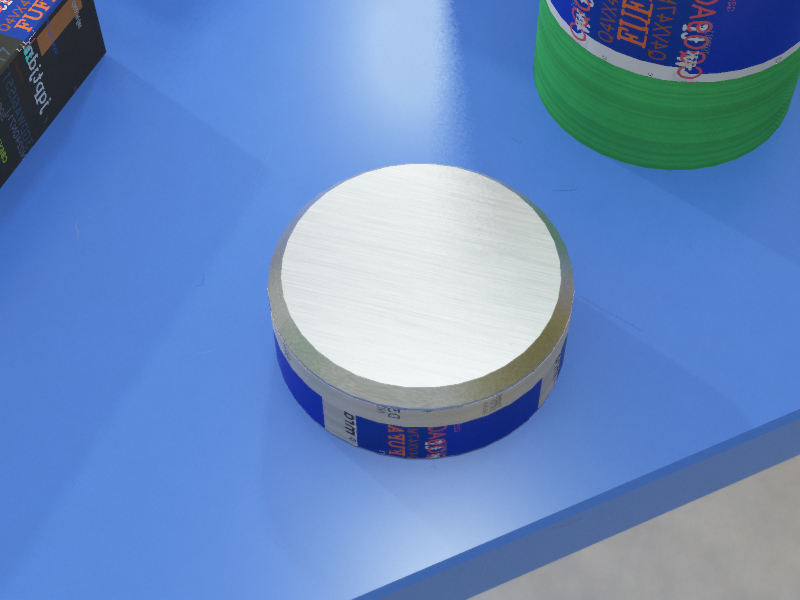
Query: Estimate the distance between the camera and the can at pixel x=420, y=309. [inches] Format: JSON
Result: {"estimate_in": 14.6}
Query: I need to know: is the surface at x=691, y=62 over 36 inches from the camera? Format: JSON
Result: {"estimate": false}
Query: Pick the farther one: the surface at x=457, y=366 or the surface at x=602, y=183. Format: JSON
Result: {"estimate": "surface at x=602, y=183"}
Query: Which of the surface at x=796, y=249 or the surface at x=441, y=422 is the shorter distance from the camera? Format: JSON
Result: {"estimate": "surface at x=441, y=422"}
Query: Find the depth of the surface at x=535, y=526. [inches] Format: JSON
Result: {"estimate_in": 14.6}
Query: Camera-to-surface at x=487, y=384 range (inches)? Format: JSON
Result: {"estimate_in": 14.1}
